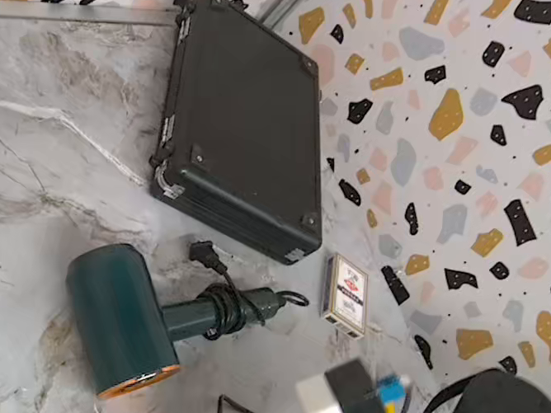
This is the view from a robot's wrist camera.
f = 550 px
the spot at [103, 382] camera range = 41.9 cm.
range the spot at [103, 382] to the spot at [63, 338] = 6.7 cm.
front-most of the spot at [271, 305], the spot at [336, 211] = The spot at [271, 305].
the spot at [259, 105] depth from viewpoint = 68.7 cm.
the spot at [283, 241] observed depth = 65.2 cm.
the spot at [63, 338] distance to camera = 45.8 cm.
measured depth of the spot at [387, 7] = 82.6 cm.
